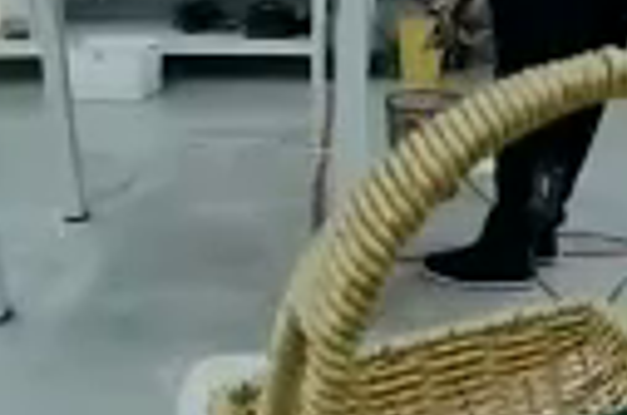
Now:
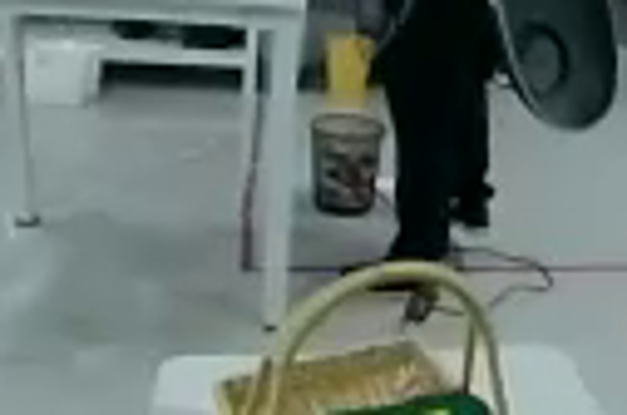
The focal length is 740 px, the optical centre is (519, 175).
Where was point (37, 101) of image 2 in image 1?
[89, 94]
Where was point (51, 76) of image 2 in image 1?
[107, 71]
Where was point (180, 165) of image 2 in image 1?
[246, 157]
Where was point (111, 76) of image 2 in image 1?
[172, 70]
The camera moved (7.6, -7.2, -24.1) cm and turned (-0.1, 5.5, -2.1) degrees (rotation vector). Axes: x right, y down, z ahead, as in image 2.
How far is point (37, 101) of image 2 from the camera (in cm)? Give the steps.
Match in image 1: (89, 94)
Lens distortion: too large to triangulate
Depth by eye ≈ 280.3 cm
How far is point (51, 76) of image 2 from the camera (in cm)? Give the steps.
Match in image 1: (107, 71)
Lens distortion: too large to triangulate
Depth by eye ≈ 280.3 cm
